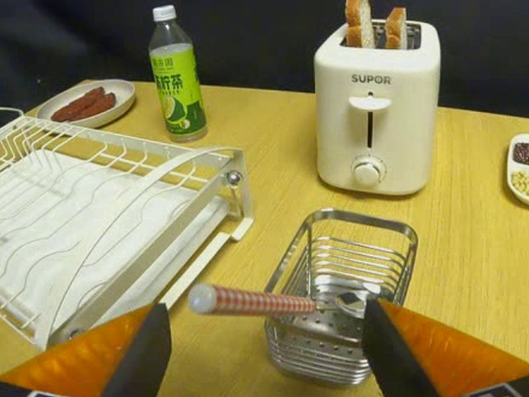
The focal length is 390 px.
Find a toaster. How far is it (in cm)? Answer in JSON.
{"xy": [379, 83], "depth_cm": 33.3}
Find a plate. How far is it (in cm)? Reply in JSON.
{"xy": [117, 86], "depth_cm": 72.0}
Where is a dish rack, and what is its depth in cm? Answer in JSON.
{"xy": [69, 212], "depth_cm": 40.1}
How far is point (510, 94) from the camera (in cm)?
63.0
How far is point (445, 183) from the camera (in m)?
0.415
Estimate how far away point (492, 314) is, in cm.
25.2
